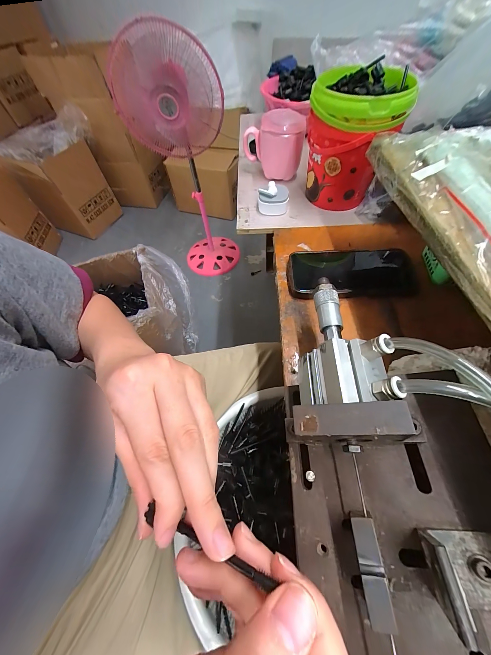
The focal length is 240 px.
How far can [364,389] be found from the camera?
0.557ft

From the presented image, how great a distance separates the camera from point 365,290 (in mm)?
311

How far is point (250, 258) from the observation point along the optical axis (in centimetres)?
135.6

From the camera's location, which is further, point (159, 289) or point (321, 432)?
point (159, 289)

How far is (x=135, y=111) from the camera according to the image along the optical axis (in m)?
0.772

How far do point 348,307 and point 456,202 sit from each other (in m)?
0.150

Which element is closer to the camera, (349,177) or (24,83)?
(349,177)

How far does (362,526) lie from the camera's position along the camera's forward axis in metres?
0.156

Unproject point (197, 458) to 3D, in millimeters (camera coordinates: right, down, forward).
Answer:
(-24, 66, 121)

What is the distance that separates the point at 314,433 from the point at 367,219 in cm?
39.5

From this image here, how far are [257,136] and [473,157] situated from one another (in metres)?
0.370

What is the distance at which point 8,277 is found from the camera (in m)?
0.181

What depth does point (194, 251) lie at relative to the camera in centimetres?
137.0

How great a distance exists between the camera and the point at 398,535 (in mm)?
170

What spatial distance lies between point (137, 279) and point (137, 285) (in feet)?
0.113

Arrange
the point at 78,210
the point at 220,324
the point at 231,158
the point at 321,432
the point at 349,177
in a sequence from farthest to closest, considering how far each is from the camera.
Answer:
the point at 78,210, the point at 231,158, the point at 220,324, the point at 349,177, the point at 321,432

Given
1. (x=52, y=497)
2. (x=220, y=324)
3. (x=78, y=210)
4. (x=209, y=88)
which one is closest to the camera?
(x=52, y=497)

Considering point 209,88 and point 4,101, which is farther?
point 4,101

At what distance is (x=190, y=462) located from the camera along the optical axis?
0.118 metres

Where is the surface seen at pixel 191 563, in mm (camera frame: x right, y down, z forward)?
(-26, 111, 114)

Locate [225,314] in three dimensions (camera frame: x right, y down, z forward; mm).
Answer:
(-99, -68, 1191)

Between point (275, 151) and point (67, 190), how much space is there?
155.3cm

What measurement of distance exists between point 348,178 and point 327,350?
12.68 inches
